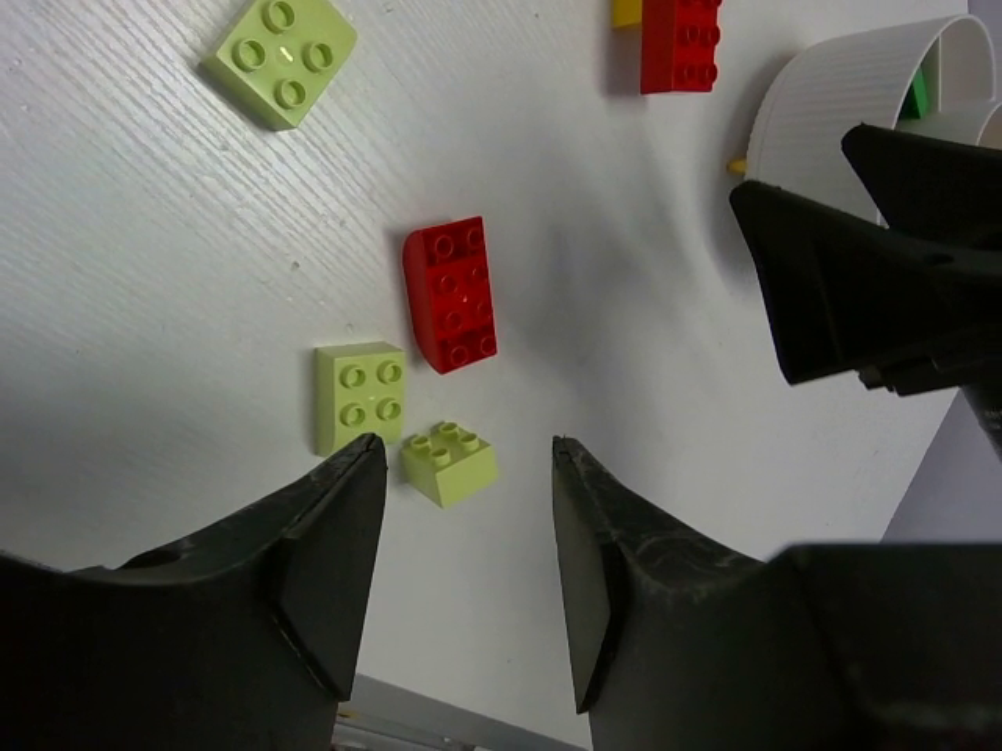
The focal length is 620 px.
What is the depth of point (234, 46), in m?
0.19
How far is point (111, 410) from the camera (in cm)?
21.1
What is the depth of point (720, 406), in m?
0.45
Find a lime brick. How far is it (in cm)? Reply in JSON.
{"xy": [450, 465], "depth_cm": 27.0}
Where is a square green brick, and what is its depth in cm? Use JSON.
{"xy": [284, 50], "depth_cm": 19.5}
